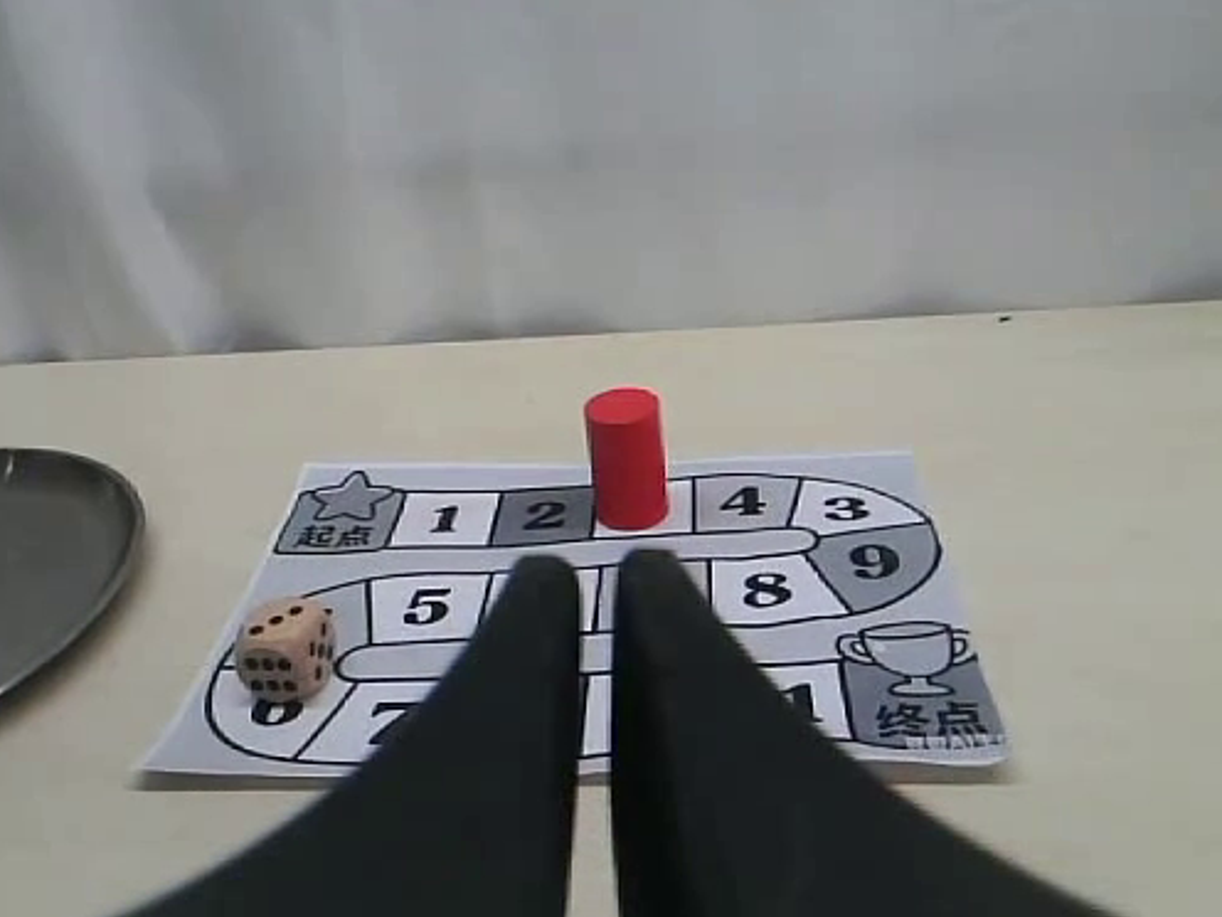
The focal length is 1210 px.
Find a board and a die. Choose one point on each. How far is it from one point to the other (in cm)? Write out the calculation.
Board: pixel (814, 553), depth ≈ 50.8 cm
Die: pixel (289, 634), depth ≈ 45.2 cm
Gap in the image plane ≈ 20.8 cm
Depth gap = 50.8 − 45.2 = 5.6 cm
Straight-line distance = √(gap in the image plane² + depth gap²) = √(20.8² + 5.6²) = 21.5 cm
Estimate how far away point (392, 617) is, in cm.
50.0
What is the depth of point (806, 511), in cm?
53.7
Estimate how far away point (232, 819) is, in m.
0.410
